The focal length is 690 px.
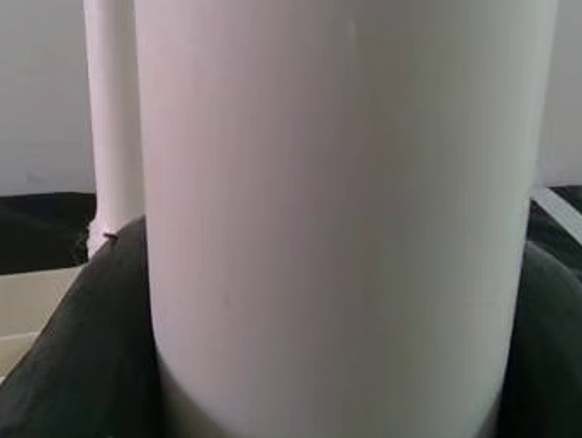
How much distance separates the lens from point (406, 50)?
0.178ft

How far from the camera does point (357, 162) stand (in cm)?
5.6

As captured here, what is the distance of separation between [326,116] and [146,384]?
0.030m

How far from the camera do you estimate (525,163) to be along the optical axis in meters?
0.063

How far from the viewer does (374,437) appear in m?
0.061

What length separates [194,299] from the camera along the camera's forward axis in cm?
6.2

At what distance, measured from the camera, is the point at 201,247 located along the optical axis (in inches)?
2.36

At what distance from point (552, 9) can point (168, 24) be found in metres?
0.034

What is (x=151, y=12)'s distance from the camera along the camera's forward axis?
0.059m

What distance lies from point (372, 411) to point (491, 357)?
13mm

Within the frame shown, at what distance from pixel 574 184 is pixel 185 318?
56.7cm

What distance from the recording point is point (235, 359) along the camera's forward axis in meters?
0.061

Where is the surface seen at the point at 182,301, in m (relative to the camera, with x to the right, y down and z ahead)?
(-0.010, 0.007, 0.063)

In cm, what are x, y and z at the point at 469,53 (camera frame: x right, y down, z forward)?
(1.5, -1.4, 5.6)

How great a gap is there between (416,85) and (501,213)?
0.015 metres

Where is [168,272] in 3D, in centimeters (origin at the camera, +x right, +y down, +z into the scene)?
(-1.1, 0.5, 6.3)

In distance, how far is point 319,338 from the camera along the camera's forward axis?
58 mm

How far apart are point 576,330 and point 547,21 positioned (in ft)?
0.094
